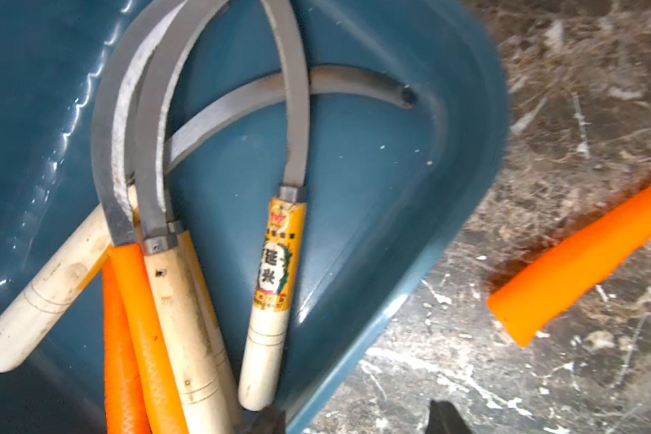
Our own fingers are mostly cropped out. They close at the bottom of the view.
Query: What left/right and up/down correction puts the shallow dark teal plastic tray located at (19, 28) dead ahead of the jaws?
Result: The move is 181 millimeters to the left and 82 millimeters up.
Query: If we only count the gripper's forward direction, how far is the shallow dark teal plastic tray located at (19, 28) from the fingertips?
Result: Approx. 151 millimeters.
